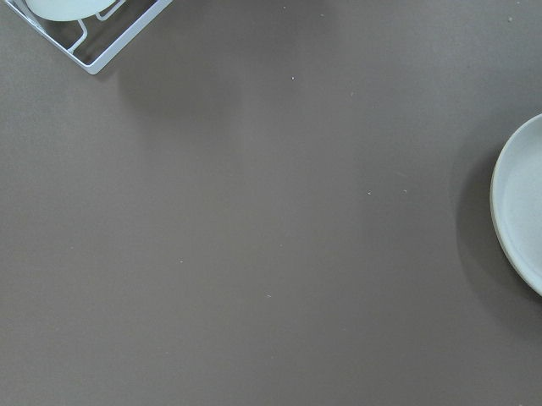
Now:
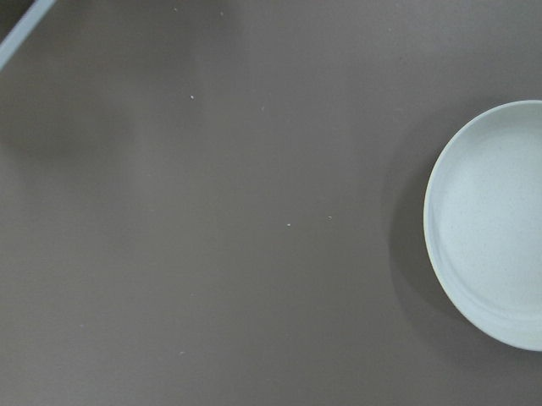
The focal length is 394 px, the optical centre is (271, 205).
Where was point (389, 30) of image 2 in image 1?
[460, 43]
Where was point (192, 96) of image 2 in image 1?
[293, 77]
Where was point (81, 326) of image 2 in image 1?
[178, 262]
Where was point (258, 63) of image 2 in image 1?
[350, 57]
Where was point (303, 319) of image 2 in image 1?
[377, 278]
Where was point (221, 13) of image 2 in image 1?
[322, 15]
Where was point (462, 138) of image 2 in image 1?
[524, 133]
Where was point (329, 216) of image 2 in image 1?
[404, 191]
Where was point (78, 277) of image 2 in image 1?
[180, 218]
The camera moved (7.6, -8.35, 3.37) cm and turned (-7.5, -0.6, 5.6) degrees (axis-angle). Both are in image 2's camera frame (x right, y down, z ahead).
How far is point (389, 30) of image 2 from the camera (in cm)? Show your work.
Match in image 1: (460, 43)
Lens distortion: small
Without the rotation = (460, 43) rotated by (7.5, 0.6, -5.6) degrees = (458, -42)
Shift in y = -42 - 30 = -72 px
Pixels from centre = -42 - 205 = -247 px
Depth = (focal length * move down - pixels from centre * move ahead) / shift = (394 * (-8.35) - (-247) * 3.37) / (-72) = (-3289.9 - (-832.39)) / (-72) = -2457.51 / (-72) = 34.1 cm
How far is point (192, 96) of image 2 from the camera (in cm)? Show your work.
Match in image 1: (293, 77)
Lens distortion: small
Without the rotation = (293, 77) rotated by (7.5, 0.6, -5.6) degrees = (283, 15)
Shift in x = 283 - 192 = 91 px
Pixels from centre = 283 - 271 = 12 px
Depth = (focal length * move right - pixels from centre * move ahead) / shift = (394 * 7.6 - 12 * 3.37) / 91 = (2994.4 - 40.44) / 91 = 2953.96 / 91 = 32.5 cm
